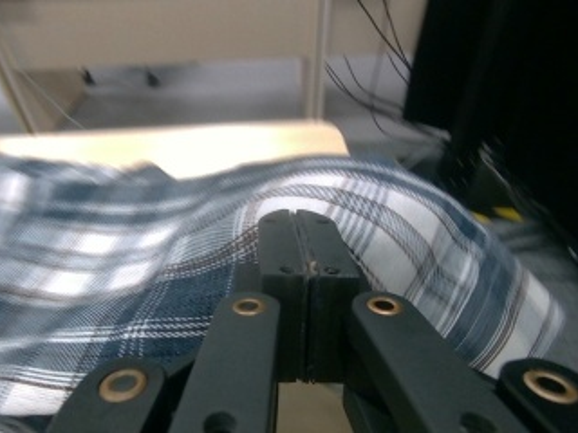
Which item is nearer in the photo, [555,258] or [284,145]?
[284,145]

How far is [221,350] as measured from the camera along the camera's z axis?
0.06m

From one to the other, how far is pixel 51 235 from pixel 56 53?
58.01 inches

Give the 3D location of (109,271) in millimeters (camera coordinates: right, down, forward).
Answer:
(-113, 35, 238)

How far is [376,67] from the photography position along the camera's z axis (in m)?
2.09

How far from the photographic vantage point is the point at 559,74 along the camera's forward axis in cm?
100.7

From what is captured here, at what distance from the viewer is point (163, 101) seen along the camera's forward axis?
1.94m

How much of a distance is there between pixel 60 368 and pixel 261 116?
1.74 metres

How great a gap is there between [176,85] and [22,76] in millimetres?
771

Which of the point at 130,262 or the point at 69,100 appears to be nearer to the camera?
the point at 130,262

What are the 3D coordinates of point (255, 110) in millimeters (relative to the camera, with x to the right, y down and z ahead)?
(-163, -508, 1883)

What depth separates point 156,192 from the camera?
29.9 centimetres

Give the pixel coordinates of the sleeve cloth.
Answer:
(432,244)

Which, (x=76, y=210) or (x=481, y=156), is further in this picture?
(x=481, y=156)

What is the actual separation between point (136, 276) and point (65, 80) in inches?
78.11

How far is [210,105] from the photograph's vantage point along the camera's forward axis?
6.313 ft

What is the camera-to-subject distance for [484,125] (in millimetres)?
1247

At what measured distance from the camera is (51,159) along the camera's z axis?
0.33 m
